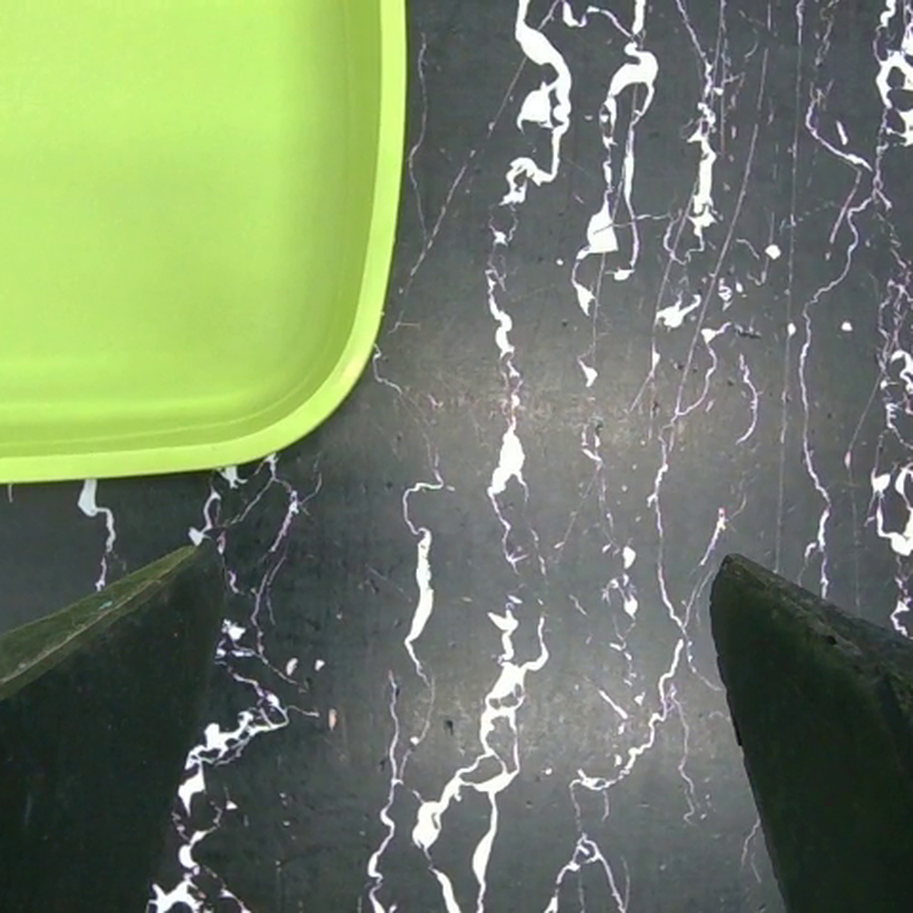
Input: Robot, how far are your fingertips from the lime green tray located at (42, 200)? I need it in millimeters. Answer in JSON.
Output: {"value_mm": 287}
